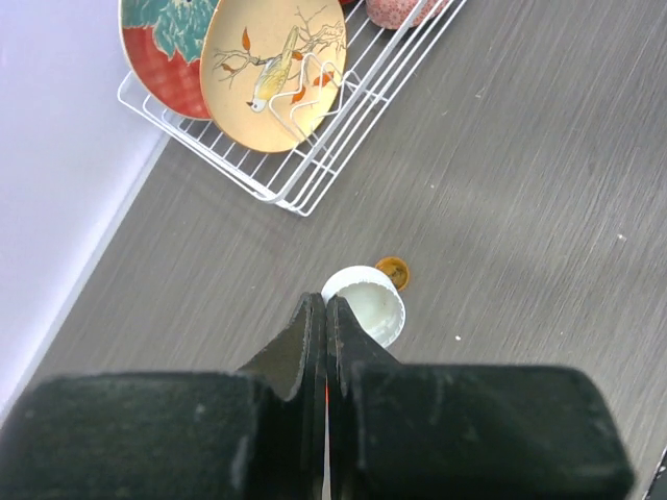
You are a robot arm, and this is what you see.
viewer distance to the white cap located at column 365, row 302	15.0 cm
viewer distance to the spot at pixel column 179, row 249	57.2 cm
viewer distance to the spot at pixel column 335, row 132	53.0 cm
